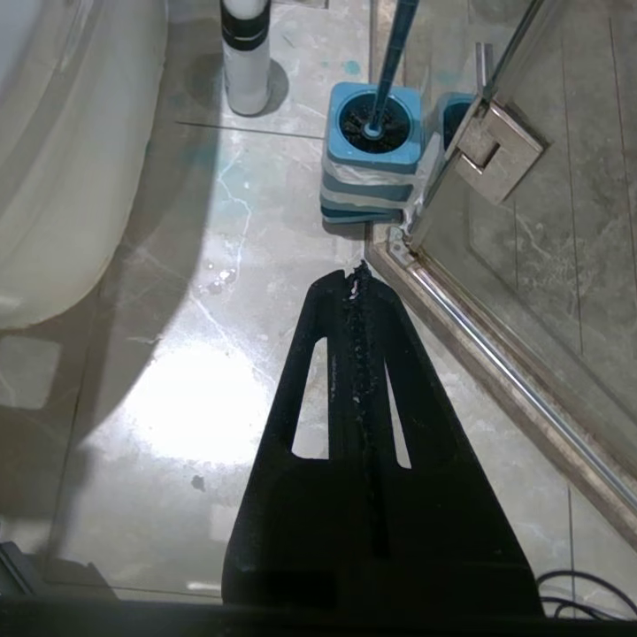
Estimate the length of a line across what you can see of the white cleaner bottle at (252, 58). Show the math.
True span: about 5.8 cm
Endpoints: (223, 58), (270, 58)
Span in pixels = 270 - 223 = 47 px
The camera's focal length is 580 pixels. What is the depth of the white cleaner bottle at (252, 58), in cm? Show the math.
Distance = focal length * true span / span in pixels = 580 * 5.8 / 47 = 71.6 cm
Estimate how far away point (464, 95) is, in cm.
49.6
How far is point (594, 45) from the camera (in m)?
0.386
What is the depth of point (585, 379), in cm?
57.9
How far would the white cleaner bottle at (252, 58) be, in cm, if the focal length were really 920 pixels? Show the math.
Distance = focal length * true span / span in pixels = 920 * 5.8 / 47 = 113.5 cm
